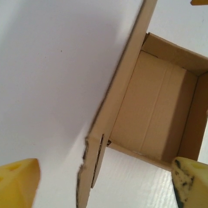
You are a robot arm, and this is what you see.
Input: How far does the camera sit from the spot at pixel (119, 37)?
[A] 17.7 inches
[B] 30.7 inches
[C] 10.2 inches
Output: C
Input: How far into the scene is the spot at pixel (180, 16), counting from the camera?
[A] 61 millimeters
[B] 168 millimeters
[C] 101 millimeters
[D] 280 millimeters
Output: D
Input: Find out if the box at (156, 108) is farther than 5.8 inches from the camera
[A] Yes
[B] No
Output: A
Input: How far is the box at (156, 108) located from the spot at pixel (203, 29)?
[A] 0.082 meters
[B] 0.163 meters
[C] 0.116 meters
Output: B
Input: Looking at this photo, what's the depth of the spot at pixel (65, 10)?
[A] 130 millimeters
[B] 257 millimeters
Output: B
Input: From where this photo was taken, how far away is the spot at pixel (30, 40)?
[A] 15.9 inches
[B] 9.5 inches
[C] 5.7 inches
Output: B
